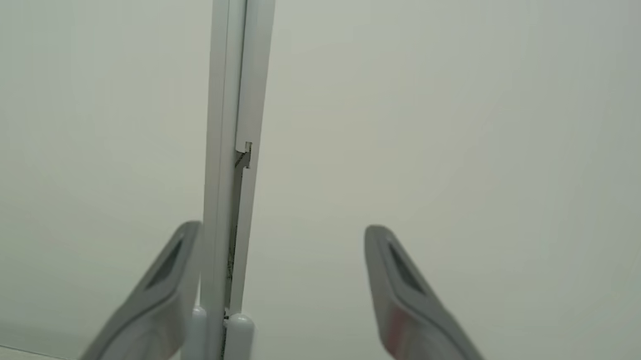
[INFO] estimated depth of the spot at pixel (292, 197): 52 centimetres
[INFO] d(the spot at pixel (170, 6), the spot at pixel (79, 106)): 17 centimetres
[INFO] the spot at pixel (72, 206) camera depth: 53 centimetres
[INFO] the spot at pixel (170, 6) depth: 46 centimetres
